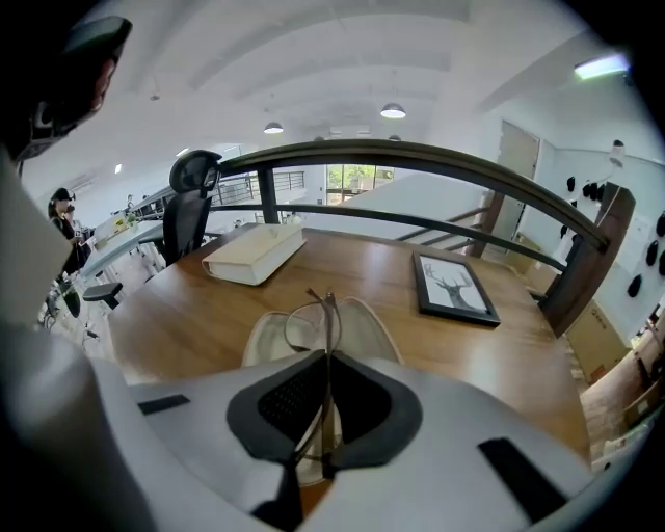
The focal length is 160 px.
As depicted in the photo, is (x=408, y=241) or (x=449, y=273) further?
(x=408, y=241)

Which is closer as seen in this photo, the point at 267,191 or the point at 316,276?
the point at 316,276

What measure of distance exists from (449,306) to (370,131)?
20.912 ft

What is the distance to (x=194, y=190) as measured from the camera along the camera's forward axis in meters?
0.435

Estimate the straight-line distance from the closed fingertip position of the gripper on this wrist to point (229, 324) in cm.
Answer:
17.9

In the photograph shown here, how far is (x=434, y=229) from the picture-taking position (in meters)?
0.471

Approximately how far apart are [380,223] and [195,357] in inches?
78.48

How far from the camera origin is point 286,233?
1.242 feet

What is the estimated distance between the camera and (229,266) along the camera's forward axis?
269mm

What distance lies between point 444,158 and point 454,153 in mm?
40

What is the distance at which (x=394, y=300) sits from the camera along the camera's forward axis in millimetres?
252

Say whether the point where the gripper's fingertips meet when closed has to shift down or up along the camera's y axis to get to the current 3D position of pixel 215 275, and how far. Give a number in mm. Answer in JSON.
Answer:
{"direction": "up", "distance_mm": 42}

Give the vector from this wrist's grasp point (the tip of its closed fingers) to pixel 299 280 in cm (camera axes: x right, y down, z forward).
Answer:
(-5.5, -3.5, 19.0)

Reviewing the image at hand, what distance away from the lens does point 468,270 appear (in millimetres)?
315

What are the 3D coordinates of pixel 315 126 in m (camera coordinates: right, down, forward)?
(-0.627, -5.389, 4.614)

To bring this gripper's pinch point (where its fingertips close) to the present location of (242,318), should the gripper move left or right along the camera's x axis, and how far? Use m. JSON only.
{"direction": "left", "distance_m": 0.130}

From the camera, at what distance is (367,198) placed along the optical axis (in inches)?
70.79

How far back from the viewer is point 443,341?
0.599 ft

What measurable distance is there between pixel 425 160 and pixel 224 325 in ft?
1.932

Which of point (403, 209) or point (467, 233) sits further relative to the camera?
point (403, 209)

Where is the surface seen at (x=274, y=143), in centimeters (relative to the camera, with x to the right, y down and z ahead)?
(-214.1, -474.0, 473.3)

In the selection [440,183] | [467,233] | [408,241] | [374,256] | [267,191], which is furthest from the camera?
[408,241]

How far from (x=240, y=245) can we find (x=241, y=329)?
0.204 meters

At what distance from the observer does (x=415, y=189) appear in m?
1.525

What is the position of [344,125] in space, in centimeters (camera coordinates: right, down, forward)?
(41.6, -494.7, 419.7)

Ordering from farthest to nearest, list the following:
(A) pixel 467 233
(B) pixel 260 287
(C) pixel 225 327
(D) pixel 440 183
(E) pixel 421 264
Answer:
1. (D) pixel 440 183
2. (A) pixel 467 233
3. (E) pixel 421 264
4. (B) pixel 260 287
5. (C) pixel 225 327

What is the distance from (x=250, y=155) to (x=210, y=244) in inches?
15.70
